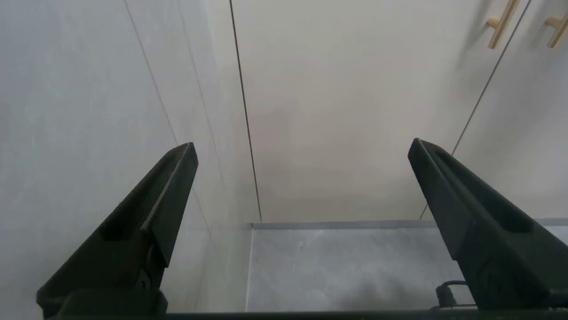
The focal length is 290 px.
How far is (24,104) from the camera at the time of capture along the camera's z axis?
0.117 metres

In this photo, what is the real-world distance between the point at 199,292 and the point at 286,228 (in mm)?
507

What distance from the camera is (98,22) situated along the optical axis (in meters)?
0.158

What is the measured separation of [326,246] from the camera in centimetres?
81.0

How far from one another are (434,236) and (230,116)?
683 mm

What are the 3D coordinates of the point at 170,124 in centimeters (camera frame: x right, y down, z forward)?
(-9.7, -3.5, 25.3)

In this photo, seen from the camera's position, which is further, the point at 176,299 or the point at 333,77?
the point at 333,77

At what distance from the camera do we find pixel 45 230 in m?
0.127

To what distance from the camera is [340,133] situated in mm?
531

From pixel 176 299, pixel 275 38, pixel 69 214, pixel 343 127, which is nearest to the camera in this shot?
pixel 69 214

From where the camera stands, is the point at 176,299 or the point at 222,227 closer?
the point at 176,299

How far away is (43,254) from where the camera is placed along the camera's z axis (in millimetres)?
127

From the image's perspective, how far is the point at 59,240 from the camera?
13.4 cm

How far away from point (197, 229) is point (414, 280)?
2.094ft

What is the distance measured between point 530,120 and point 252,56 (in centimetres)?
52.0

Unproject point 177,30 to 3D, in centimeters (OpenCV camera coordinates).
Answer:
(-9.8, -12.5, 27.0)

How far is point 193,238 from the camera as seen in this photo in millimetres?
320

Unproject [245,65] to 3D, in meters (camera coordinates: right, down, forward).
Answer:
(-0.055, -0.147, 0.431)

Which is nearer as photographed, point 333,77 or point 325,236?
point 333,77

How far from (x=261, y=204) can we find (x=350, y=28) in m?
0.422

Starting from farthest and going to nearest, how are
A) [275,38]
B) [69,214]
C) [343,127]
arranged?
[343,127], [275,38], [69,214]

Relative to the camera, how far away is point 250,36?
0.401m

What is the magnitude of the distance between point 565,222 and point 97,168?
111.2 cm
